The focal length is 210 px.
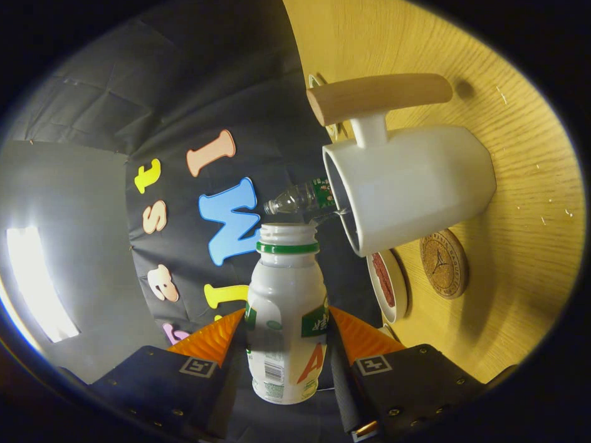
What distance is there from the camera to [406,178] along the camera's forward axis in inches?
2.87

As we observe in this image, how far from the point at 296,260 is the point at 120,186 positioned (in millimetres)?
1695

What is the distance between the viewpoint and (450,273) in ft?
0.387

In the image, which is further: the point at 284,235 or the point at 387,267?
the point at 387,267

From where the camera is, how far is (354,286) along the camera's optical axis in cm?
68.5

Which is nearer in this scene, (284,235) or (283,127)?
(284,235)

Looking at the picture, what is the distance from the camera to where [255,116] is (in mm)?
844

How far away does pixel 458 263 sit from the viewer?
0.108 metres

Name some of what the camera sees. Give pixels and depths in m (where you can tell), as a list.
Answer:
- wooden table (528, 182)
- small white dish (387, 310): 0.284 m
- wooden handle (378, 94): 0.056 m
- clear plastic bottle (299, 198)
- round cork coaster (444, 264): 0.126 m
- white cup (422, 182): 0.072 m

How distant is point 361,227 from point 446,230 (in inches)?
3.78

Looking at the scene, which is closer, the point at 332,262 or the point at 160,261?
the point at 332,262

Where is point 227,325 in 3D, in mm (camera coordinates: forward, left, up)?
(104, 41, -71)

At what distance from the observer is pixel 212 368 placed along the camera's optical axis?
0.184 ft

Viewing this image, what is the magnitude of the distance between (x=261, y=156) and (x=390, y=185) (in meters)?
0.828

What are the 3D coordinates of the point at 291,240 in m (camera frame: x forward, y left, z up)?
(0.103, 0.002, -0.011)

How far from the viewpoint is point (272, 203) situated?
35.8 cm

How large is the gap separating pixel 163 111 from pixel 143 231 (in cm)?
81.3

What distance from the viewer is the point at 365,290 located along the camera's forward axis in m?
0.674
